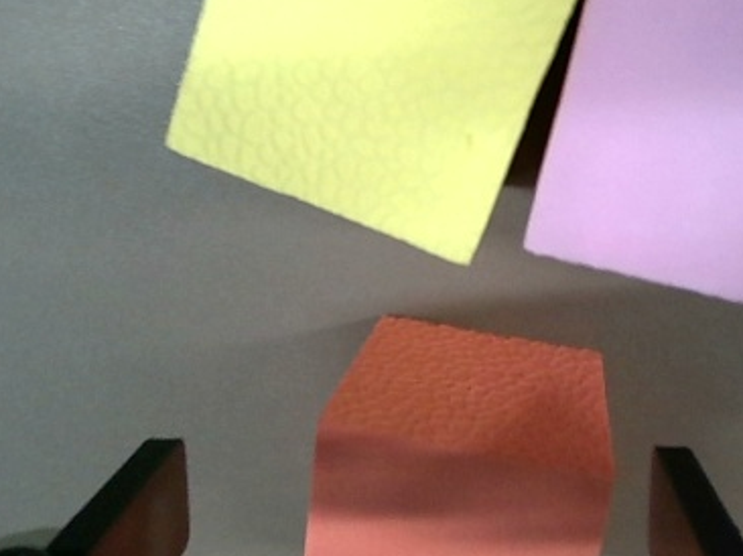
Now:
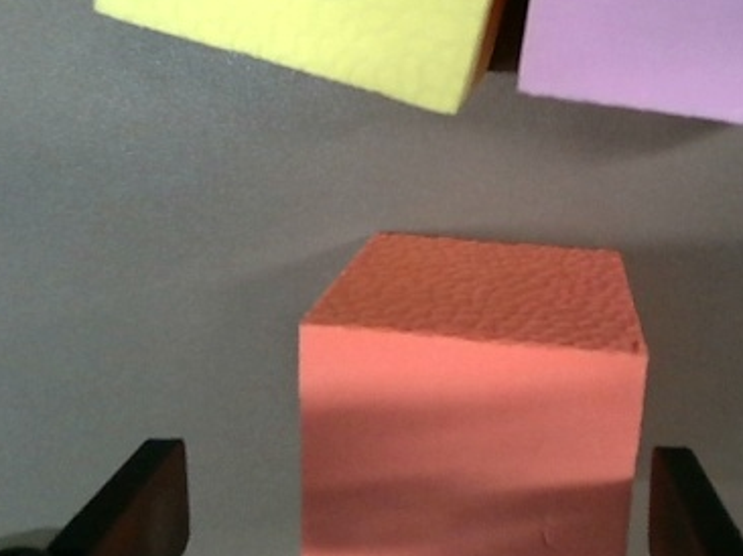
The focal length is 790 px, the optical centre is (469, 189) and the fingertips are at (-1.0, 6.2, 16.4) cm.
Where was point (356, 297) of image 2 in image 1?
[365, 392]
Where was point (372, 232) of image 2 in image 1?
[380, 314]
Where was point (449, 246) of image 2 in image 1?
[449, 336]
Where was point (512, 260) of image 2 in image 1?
[504, 357]
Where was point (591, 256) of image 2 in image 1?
[575, 357]
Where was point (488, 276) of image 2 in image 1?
[482, 375]
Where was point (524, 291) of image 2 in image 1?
[513, 394]
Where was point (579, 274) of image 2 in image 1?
[563, 378]
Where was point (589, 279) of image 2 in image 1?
[571, 384]
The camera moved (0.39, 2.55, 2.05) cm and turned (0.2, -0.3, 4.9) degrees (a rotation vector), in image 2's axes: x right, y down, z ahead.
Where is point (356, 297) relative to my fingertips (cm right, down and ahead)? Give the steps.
In image 1: (365, 392)
Lens distortion: small
Without the rotation = (365, 392) rotated by (-0.2, 0.3, -4.9) degrees = (387, 403)
Shift in y = 403 - 297 = 106 px
Pixels from centre = 403 - 189 = 214 px
Depth = (focal length * move down - pixels from centre * move ahead) / shift = (790 * 2.55 - 214 * 2.05) / 106 = (2014.5 - 438.7) / 106 = 1575.8 / 106 = 14.9 cm
Right of the camera = (x - centre x) * depth / focal length = (356 - 469) * 14.9 / 790 = -2.1 cm
Down from the camera = (y - centre y) * depth / focal length = (297 - 189) * 14.9 / 790 = 2.0 cm
Offset = (right, down, depth) - fingertips = (-2.1, 2.0, 14.9) - (-1.0, 6.2, 16.4) = (-1.1, -4.2, -1.5) cm
If I closed now, would that point be between the fingertips? no
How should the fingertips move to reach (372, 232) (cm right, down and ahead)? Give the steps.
In image 1: (380, 314)
Lens distortion: small
Without the rotation = (380, 314) rotated by (-0.2, 0.3, -4.9) degrees = (395, 324)
Shift in y = 324 - 232 = 92 px
Pixels from centre = 324 - 189 = 135 px
Depth = (focal length * move down - pixels from centre * move ahead) / shift = (790 * 2.55 - 135 * 2.05) / 92 = (2014.5 - 276.75) / 92 = 1737.75 / 92 = 18.9 cm
Right of the camera = (x - centre x) * depth / focal length = (372 - 469) * 18.9 / 790 = -2.3 cm
Down from the camera = (y - centre y) * depth / focal length = (232 - 189) * 18.9 / 790 = 1.0 cm
Offset = (right, down, depth) - fingertips = (-2.3, 1.0, 18.9) - (-1.0, 6.2, 16.4) = (-1.3, -5.2, 2.5) cm
If I closed now, would that point be between the fingertips? no
